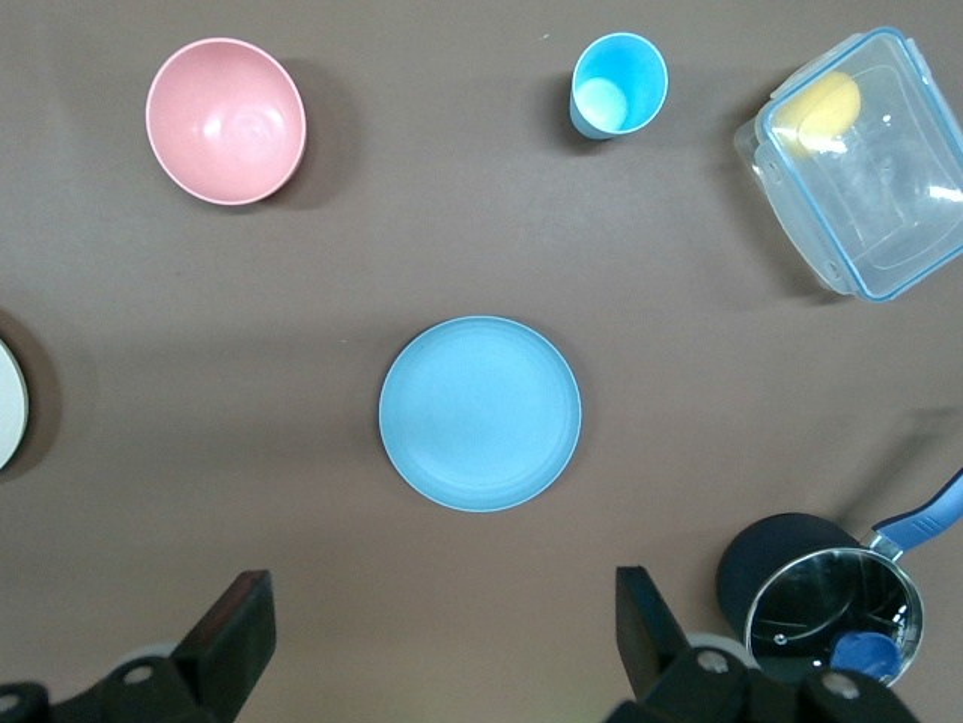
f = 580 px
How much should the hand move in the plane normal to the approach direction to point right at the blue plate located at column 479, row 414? Right by 0.3 in / down by 1.7 in.
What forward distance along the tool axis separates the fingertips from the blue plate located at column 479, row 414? 17.0 in.
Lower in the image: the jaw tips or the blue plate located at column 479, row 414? The jaw tips.
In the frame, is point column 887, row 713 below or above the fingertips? Below.
